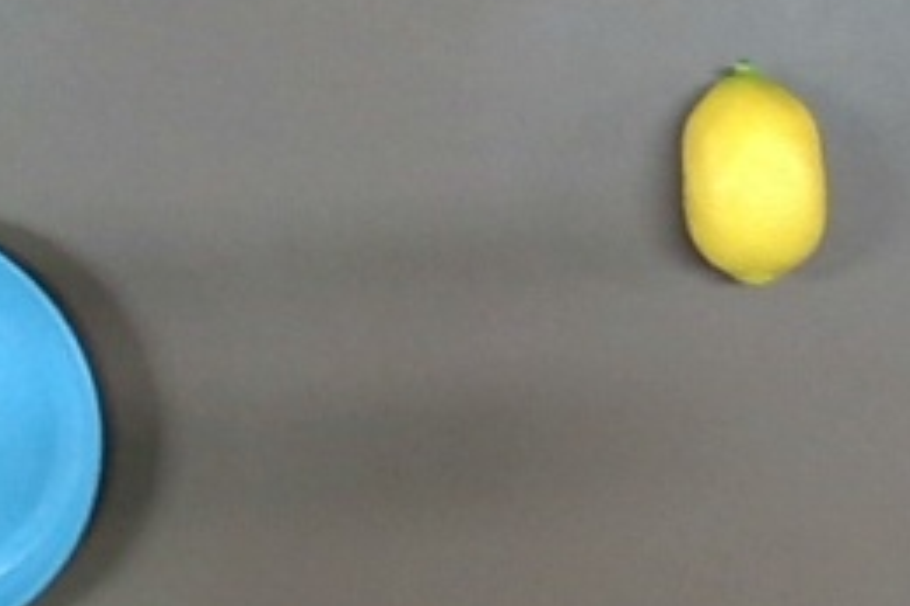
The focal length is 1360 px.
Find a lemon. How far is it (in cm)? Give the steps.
Location: (750, 131)
Edge pixels: (754, 68), (754, 281)
Size in pixels = 281 - 68 = 213 px
Actual size ≈ 8.9 cm
Depth = focal length · actual size / size in pixels = 1360 · 8.9 / 213 = 56.8 cm
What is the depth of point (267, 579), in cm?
63.0
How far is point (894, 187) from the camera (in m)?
0.606
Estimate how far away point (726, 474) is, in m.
0.620
